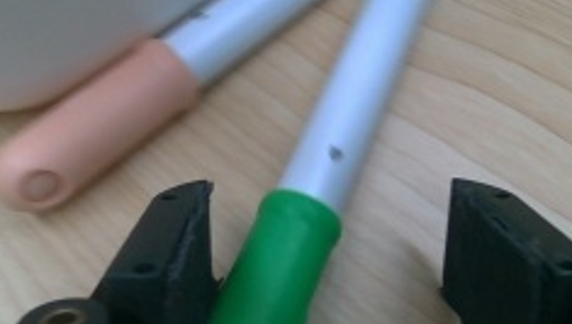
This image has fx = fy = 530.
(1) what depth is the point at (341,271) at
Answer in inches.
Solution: 4.3
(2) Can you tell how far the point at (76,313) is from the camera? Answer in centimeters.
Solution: 6.3
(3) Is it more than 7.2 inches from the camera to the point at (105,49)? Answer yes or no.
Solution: No.
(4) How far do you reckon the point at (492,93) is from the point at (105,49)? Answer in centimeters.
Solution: 9.2
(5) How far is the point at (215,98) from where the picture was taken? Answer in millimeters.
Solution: 130
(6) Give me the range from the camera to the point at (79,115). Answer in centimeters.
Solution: 10.9
